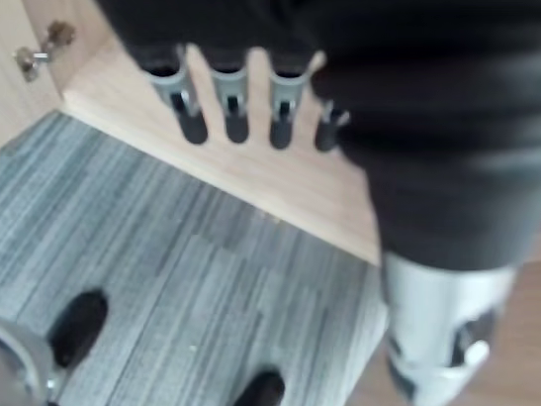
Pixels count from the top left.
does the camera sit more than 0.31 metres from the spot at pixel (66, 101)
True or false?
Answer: True
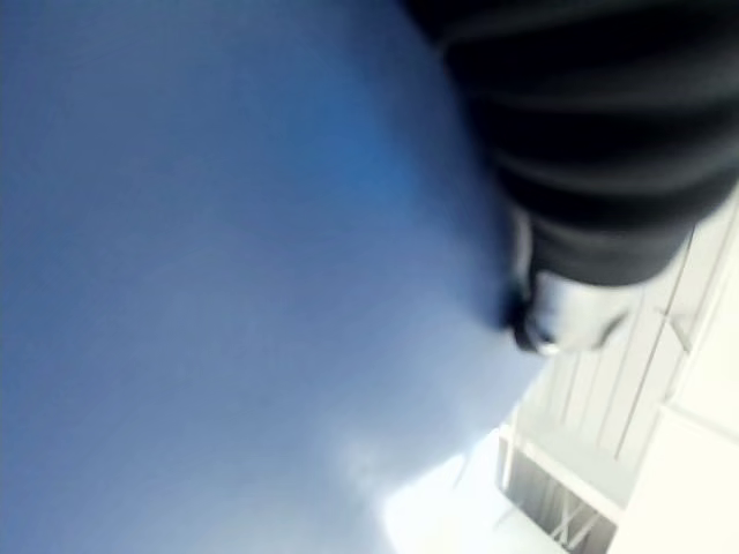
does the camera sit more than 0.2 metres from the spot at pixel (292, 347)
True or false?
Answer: False
